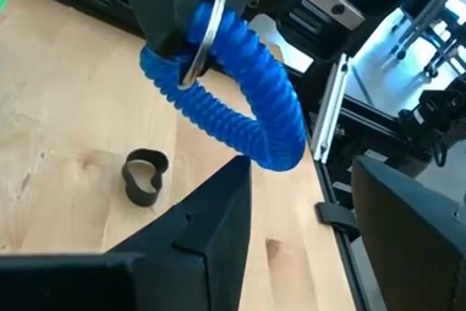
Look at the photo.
Input: Longest side of the black clip at (x=143, y=198) — how long?
Output: around 0.047 m
Input: Width of the black clip at (x=143, y=198) greater than 0.01 m? Yes or no?
Output: yes
Input: Which has the larger depth value, the blue coil at (x=268, y=138) or the black clip at (x=143, y=198)?
Output: the black clip
